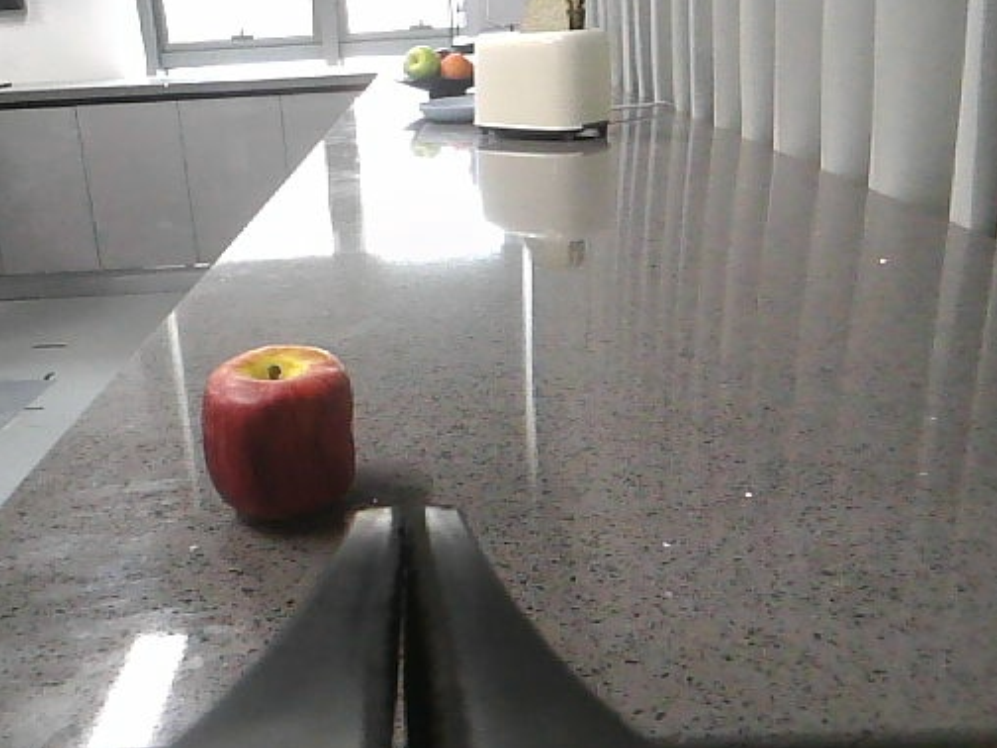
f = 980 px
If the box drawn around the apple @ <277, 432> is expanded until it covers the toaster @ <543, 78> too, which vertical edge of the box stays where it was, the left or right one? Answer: left
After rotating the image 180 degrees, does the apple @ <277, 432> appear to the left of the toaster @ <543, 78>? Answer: no
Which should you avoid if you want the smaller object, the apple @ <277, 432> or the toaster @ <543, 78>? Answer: the toaster
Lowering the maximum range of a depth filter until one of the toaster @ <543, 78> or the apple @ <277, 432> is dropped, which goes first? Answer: the toaster
